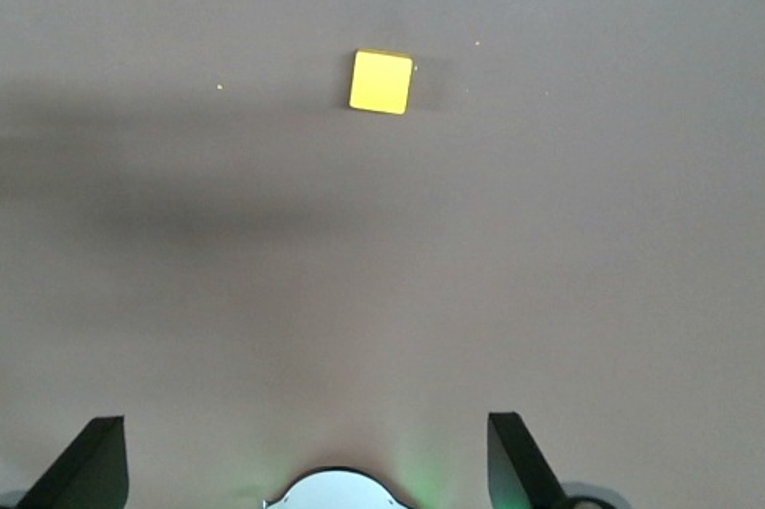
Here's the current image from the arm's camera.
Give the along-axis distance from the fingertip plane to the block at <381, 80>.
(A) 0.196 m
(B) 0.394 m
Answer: (B)
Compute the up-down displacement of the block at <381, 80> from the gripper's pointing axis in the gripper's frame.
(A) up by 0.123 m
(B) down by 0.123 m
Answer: (A)
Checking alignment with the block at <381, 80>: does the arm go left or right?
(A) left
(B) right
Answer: (B)
